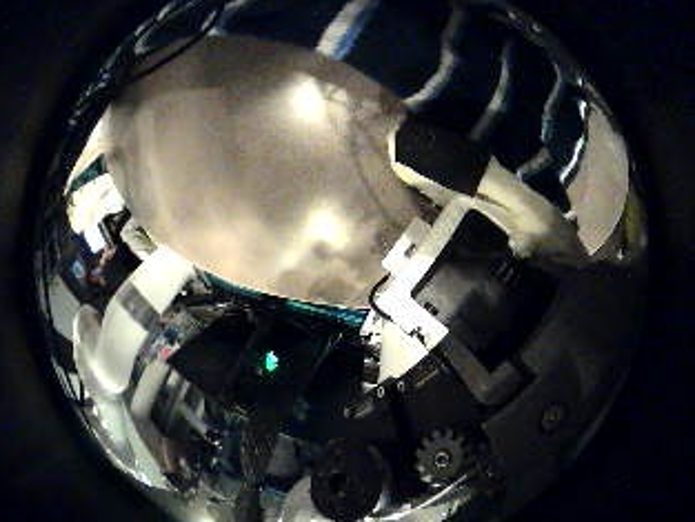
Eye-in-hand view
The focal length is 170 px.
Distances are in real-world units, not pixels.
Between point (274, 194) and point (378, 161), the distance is 2.2 in.
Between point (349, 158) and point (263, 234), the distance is 2.8 in.
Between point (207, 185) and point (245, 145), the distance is 1.8 in.
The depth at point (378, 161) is 2.5 in.
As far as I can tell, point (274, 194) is 3.2 in from the camera.
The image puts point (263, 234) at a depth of 4.0 in.
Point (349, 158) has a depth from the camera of 2.5 in.
